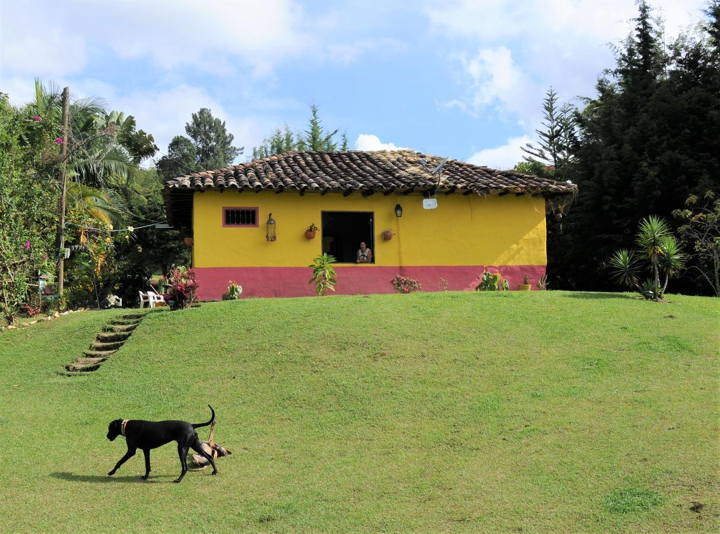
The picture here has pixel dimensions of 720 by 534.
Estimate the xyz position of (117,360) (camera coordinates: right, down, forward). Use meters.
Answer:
(-4.70, 1.81, 12.91)

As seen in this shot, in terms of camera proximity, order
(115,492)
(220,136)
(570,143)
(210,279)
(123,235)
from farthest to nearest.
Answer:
(220,136) > (570,143) > (123,235) > (210,279) > (115,492)

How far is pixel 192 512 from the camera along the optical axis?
671 centimetres

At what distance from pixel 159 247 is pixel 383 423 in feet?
85.5

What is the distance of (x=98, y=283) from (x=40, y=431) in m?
17.5

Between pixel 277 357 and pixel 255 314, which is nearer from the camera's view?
pixel 277 357

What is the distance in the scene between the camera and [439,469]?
25.1ft

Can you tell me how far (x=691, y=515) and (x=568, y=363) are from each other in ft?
15.8

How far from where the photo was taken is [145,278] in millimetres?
30344

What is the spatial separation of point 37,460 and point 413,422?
16.0 ft

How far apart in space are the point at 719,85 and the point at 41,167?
2283 cm

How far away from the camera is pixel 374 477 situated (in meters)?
7.52

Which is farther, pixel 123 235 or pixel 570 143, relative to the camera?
pixel 570 143

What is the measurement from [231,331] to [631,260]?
10.0m

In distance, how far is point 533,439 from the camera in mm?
8133

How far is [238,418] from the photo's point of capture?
32.4 feet

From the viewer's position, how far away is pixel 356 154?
2216 centimetres

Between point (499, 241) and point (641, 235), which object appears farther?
point (499, 241)

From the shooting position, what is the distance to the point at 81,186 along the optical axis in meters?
22.4

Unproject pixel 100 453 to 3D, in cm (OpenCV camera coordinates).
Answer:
(-339, 244, 871)

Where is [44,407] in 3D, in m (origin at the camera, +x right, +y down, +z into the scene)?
(-5.18, 2.31, 10.94)

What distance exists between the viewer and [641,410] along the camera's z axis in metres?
8.69

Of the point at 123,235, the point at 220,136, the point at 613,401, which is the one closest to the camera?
the point at 613,401
